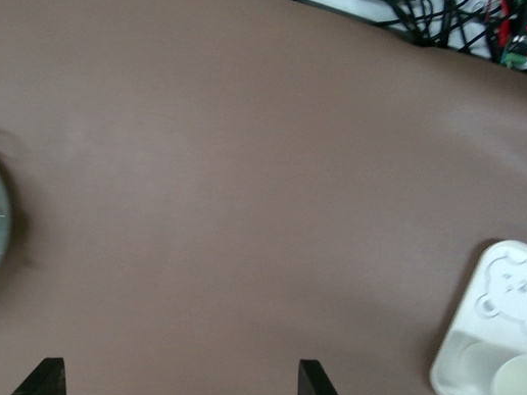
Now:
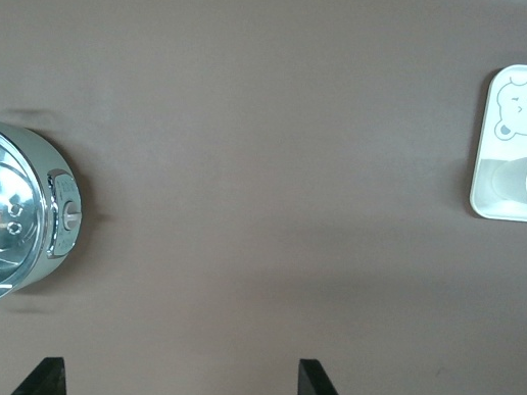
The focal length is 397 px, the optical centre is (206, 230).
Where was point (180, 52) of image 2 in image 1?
[164, 117]
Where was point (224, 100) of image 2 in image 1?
[195, 180]
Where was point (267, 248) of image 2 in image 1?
[194, 353]
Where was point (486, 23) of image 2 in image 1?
[493, 188]
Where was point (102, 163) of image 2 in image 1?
[47, 206]
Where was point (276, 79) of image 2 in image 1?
[256, 175]
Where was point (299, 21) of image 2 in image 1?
[298, 124]
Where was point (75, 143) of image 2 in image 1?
[25, 175]
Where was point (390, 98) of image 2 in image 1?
[373, 233]
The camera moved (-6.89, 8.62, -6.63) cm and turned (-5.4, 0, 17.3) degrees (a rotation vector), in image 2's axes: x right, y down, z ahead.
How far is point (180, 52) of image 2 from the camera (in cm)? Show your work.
Match in image 1: (164, 117)
Lens distortion: small
Corrected for the turn = (164, 117) rotated by (5.4, 0, -17.3) degrees = (124, 94)
Shift in x = 124 - 180 = -56 px
Pixels from centre = 124 - 206 = -82 px
Depth = (focal length * move right - pixels from centre * move ahead) / shift = (397 * (-6.89) - (-82) * (-6.63)) / (-56) = (-2735.33 - 543.66) / (-56) = -3278.99 / (-56) = 58.6 cm
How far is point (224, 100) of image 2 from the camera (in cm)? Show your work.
Match in image 1: (195, 180)
Lens distortion: small
Corrected for the turn = (195, 180) rotated by (5.4, 0, -17.3) degrees = (175, 148)
Shift in x = 175 - 224 = -49 px
Pixels from centre = 175 - 206 = -31 px
Depth = (focal length * move right - pixels from centre * move ahead) / shift = (397 * (-6.89) - (-31) * (-6.63)) / (-49) = (-2735.33 - 205.53) / (-49) = -2940.86 / (-49) = 60.0 cm
